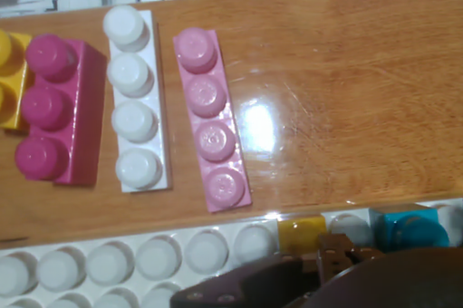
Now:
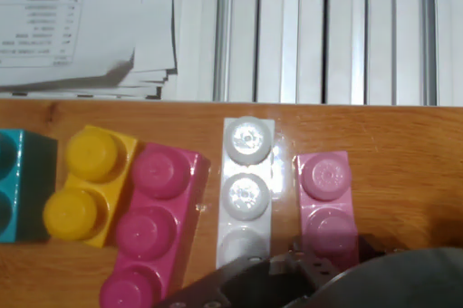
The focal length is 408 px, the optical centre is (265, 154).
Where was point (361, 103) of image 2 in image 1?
out of view
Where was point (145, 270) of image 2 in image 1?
[50, 137]
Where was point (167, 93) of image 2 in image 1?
[62, 5]
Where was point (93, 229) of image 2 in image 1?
[2, 112]
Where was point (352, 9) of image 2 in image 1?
out of view
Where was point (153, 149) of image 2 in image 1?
[40, 37]
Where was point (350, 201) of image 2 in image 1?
[221, 70]
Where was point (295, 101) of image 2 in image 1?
out of view
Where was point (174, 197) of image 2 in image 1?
[68, 80]
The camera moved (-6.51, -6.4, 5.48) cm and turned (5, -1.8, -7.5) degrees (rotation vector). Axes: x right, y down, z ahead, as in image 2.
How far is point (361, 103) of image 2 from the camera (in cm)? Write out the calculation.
In image 1: out of view, so can't triangulate
Depth by eye ≈ 27.0 cm
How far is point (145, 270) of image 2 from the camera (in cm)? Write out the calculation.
In image 1: (50, 137)
Lens distortion: small
With the camera's turn undone = (50, 137) rotated by (-5, 1.8, 7.5) degrees = (68, 146)
Shift in y = 146 - 270 = -124 px
Pixels from centre = 146 - 154 = -8 px
Depth = (focal length × move down - pixels from centre × move ahead) / shift = (408 × (-6.4) - (-8) × 5.48) / (-124) = (-2611.2 - (-43.84)) / (-124) = -2567.36 / (-124) = 20.7 cm
